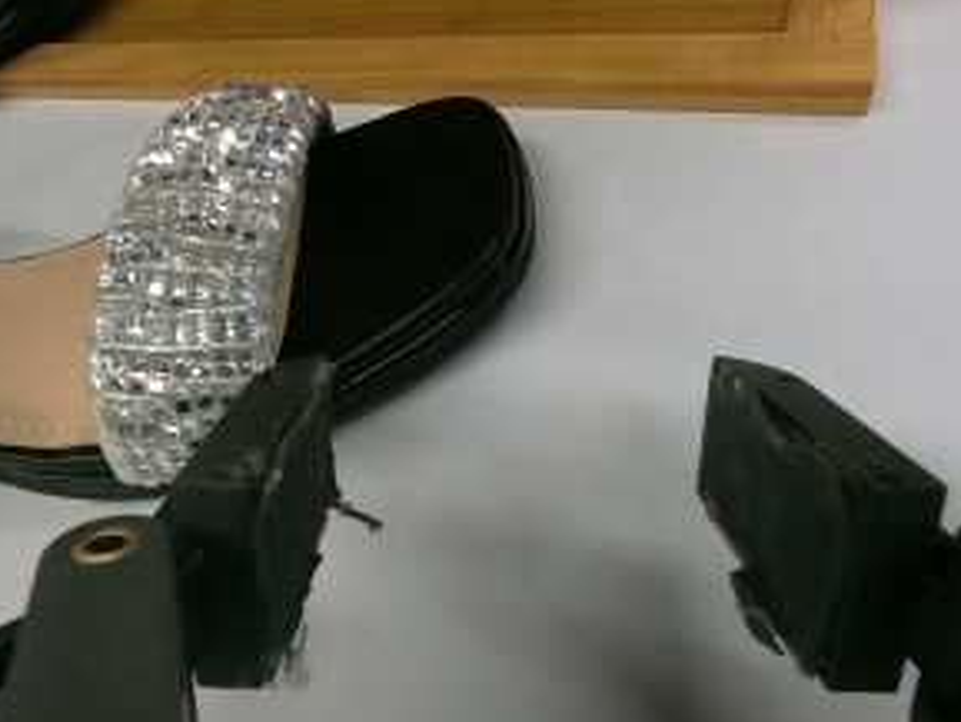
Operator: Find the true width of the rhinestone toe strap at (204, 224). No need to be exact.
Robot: 3cm.
